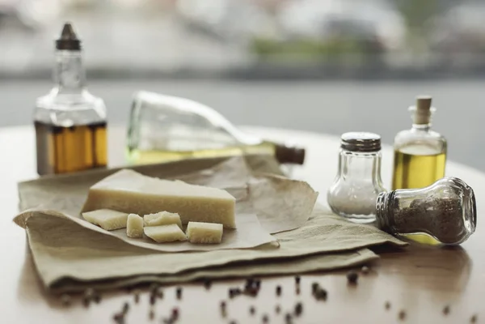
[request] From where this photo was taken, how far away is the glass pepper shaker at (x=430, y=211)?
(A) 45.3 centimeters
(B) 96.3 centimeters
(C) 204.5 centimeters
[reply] B
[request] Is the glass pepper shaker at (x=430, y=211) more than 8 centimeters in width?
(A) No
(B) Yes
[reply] A
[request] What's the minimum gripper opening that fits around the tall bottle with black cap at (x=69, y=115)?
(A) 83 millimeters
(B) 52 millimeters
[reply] A
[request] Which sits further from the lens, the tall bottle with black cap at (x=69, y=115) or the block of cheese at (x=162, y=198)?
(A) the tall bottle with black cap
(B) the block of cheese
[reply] A
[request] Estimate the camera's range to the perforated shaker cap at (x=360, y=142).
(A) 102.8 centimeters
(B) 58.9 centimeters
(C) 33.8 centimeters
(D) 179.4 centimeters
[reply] A
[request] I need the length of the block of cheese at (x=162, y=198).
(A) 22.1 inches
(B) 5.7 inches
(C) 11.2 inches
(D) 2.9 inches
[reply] B
